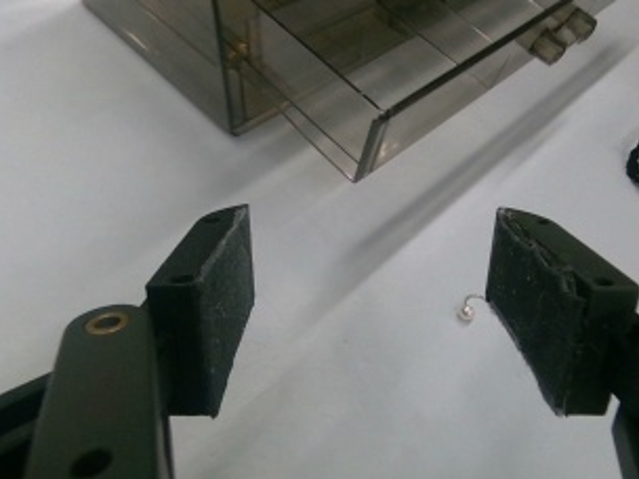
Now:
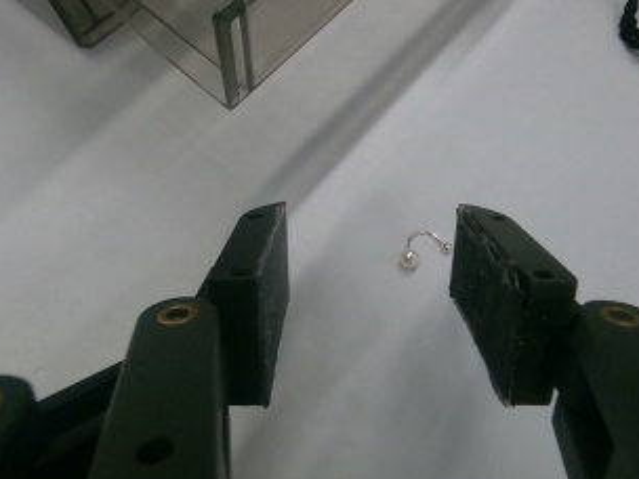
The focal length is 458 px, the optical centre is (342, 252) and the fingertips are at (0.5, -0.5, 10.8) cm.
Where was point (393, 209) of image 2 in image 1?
[454, 276]
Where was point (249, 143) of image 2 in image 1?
[346, 215]
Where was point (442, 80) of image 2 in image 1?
[492, 189]
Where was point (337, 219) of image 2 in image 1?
[410, 277]
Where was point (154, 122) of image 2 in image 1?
[278, 191]
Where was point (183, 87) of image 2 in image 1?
[309, 166]
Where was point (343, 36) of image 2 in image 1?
[420, 150]
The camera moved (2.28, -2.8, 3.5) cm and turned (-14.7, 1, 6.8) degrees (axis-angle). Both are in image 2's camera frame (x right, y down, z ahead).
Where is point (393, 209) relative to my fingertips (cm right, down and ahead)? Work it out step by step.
Same point in image 1: (454, 276)
Lens distortion: small
Corrected for the turn = (454, 276) rotated by (14.7, -1, -6.8) degrees = (443, 144)
Parallax in y = 144 - 209 = -65 px
Pixels from centre = 144 - 252 = -108 px
Depth = (focal length × move down - pixels from centre × move ahead) / parallax = (458 × (-2.8) - (-108) × 3.5) / (-65) = (-1282.4 - (-378)) / (-65) = -904.4 / (-65) = 13.9 cm
Right of the camera = (x - centre x) × depth / focal length = (393 - 342) × 13.9 / 458 = 1.5 cm
Down from the camera = (y - centre y) × depth / focal length = (209 - 252) × 13.9 / 458 = -1.3 cm
Offset = (right, down, depth) - fingertips = (1.5, -1.3, 13.9) - (0.5, -0.5, 10.8) = (1.0, -0.8, 3.1) cm
Between the fingers? no
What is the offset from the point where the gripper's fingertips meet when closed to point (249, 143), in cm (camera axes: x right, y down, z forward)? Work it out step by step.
Same point in image 1: (346, 215)
Lens distortion: small
Corrected for the turn = (346, 215) rotated by (14.7, -1, -6.8) degrees = (326, 92)
Parallax in x = 326 - 249 = 77 px
Pixels from centre = 326 - 342 = -16 px
Depth = (focal length × move right - pixels from centre × move ahead) / parallax = (458 × 2.28 - (-16) × 3.5) / 77 = (1044.24 - (-56)) / 77 = 1100.24 / 77 = 14.3 cm
Right of the camera = (x - centre x) × depth / focal length = (249 - 342) × 14.3 / 458 = -2.9 cm
Down from the camera = (y - centre y) × depth / focal length = (143 - 252) × 14.3 / 458 = -3.4 cm
Offset = (right, down, depth) - fingertips = (-2.9, -3.4, 14.3) - (0.5, -0.5, 10.8) = (-3.4, -2.9, 3.5) cm
Between the fingers? no
